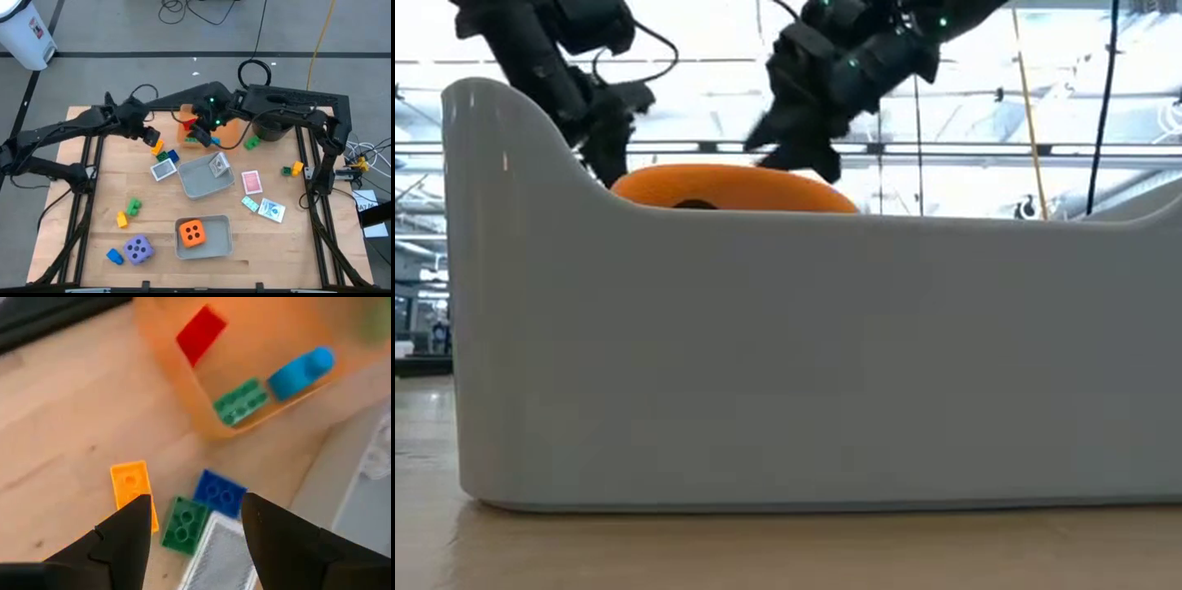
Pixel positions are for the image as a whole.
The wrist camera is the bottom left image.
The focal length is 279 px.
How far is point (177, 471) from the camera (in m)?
0.280
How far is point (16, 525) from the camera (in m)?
0.239
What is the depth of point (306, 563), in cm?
6.3
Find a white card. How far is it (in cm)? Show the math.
Location: (217, 562)
Opposite edges: (192, 556), (254, 584)
Span in the image = sqrt((254 - 192)**2 + (584 - 556)**2) = 68 px
Physical span ~ 6.5 cm
Depth = focal length * physical span / span in the image = 279 * 6.5 / 68 = 26.7 cm
